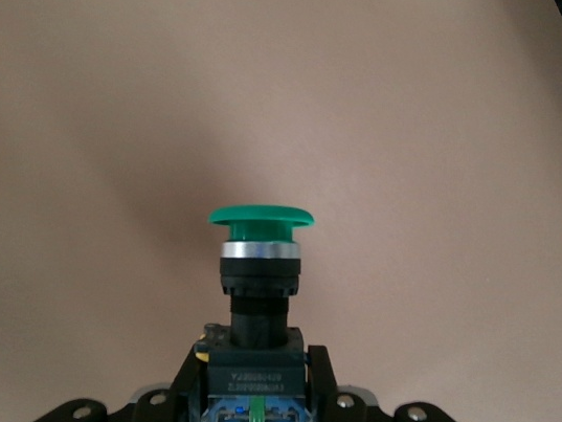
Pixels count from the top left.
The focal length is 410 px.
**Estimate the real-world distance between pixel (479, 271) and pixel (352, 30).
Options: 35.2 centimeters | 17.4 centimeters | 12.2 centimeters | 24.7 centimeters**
24.7 centimeters

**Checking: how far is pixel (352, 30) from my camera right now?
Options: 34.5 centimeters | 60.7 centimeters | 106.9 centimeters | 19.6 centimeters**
34.5 centimeters

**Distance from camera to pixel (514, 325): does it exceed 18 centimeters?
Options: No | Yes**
Yes

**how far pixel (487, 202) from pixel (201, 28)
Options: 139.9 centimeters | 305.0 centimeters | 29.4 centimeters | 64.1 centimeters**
29.4 centimeters

